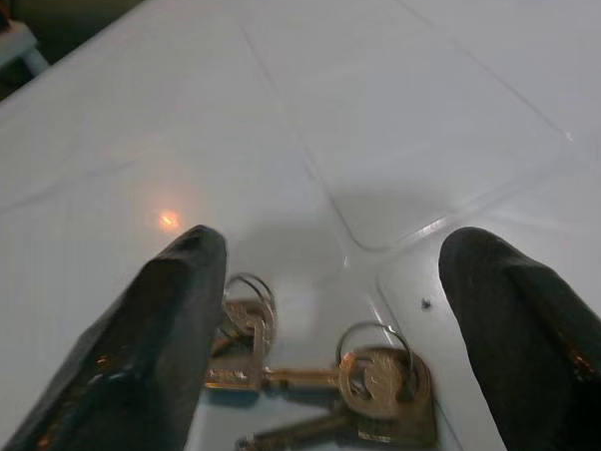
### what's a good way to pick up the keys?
grip them firmly by a key head

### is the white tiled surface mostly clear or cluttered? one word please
clear

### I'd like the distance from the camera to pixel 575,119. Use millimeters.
192 millimeters

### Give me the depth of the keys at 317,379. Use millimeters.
123 millimeters

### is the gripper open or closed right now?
it's open

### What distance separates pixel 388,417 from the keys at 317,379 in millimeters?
23 millimeters

